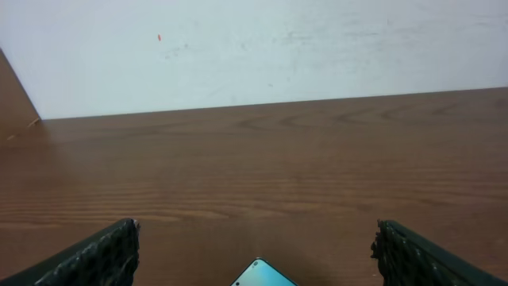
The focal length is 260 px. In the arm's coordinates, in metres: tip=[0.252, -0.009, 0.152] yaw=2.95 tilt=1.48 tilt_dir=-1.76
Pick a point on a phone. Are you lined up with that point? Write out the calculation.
Phone: at (259, 274)
Where the gripper would land if lowered vertically: below the picture
Offset right in the picture ≈ -0.007 m
Offset up in the picture ≈ 0.082 m
Picture right, in the arm's axes = (cos(yaw), sin(yaw)) = (cos(2.95), sin(2.95)) = (-0.982, 0.190)
Picture up, in the arm's axes = (-sin(yaw), cos(yaw)) = (-0.190, -0.982)
Move = offset right · picture right + offset up · picture up = -0.007 · (-0.982, 0.190) + 0.082 · (-0.190, -0.982) = (-0.009, -0.082) m
New position = tip + move = (0.252, -0.009) + (-0.009, -0.082) = (0.243, -0.091) m
Distance to move = √((-0.009)² + (-0.082)²) = 0.082 m
Lined up (within 0.02 m)? 0.082 ≥ 0.02, so no
